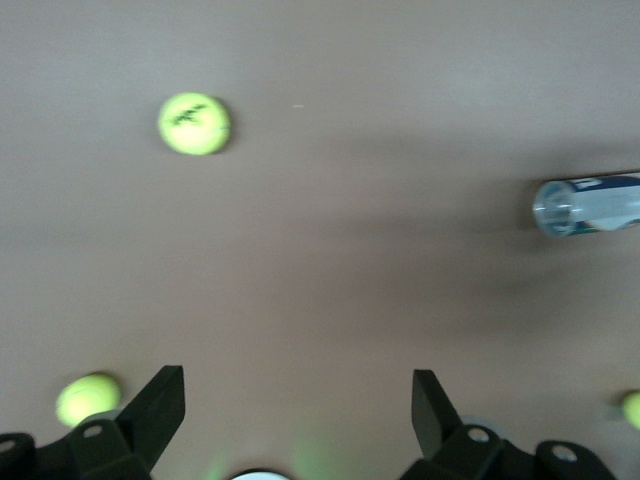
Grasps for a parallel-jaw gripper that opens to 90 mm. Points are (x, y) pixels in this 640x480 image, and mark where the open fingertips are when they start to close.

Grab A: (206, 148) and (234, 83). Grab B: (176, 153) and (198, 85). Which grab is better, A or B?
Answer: B

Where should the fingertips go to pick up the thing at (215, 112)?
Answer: [[187, 84], [208, 162]]

